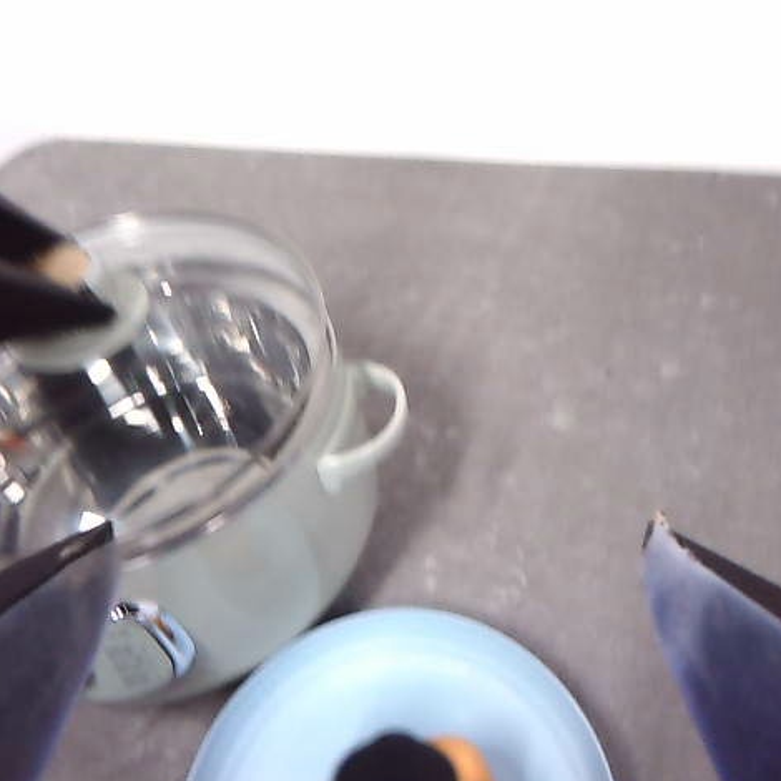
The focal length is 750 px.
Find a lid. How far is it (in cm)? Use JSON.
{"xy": [155, 419], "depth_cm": 49.7}
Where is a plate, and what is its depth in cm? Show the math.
Location: (424, 673)
Opposite edges: (228, 702), (575, 702)
Apparent size = 575 - 228 = 347 px
True size: about 17.3 cm
Depth = focal length * true size / apparent size = 750 * 17.3 / 347 = 37.4 cm
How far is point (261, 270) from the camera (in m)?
0.446
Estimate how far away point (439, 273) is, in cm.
65.5
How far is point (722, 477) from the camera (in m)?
0.464
